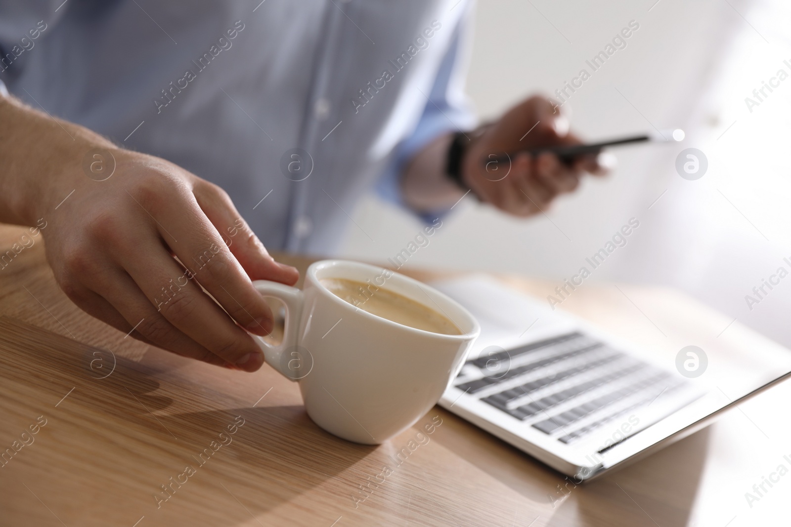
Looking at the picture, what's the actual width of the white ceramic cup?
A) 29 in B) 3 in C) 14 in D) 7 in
B)
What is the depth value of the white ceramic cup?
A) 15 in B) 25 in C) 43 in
A)
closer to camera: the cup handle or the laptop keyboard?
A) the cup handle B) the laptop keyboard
A)
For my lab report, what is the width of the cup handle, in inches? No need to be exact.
1 in
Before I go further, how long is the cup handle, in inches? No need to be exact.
2 in
